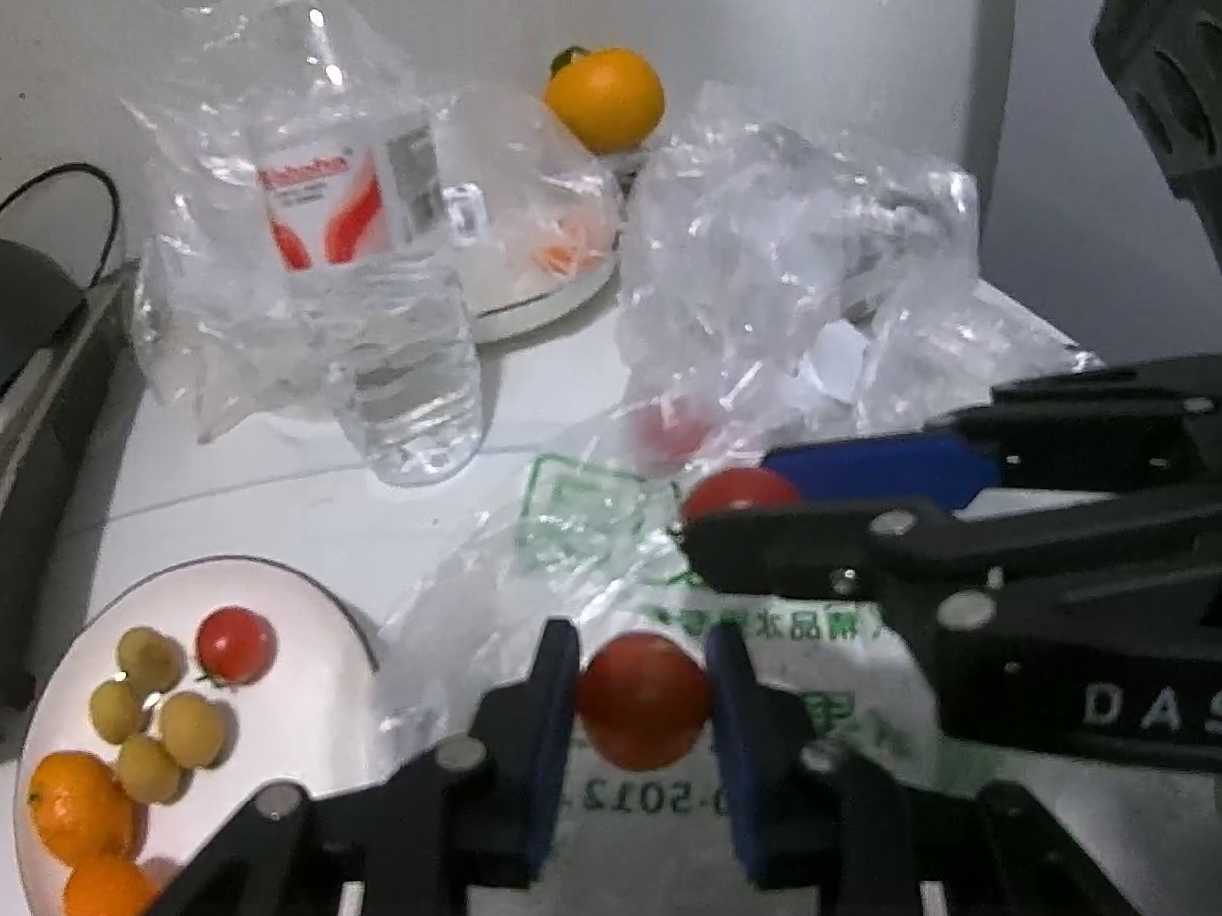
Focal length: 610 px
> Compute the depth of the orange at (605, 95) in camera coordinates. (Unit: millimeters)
I'd say 386 mm.
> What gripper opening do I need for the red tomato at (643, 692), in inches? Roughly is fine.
roughly 1 in
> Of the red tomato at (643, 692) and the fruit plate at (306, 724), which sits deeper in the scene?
The fruit plate is the more distant one.
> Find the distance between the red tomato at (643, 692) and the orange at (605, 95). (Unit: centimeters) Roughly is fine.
roughly 43 cm
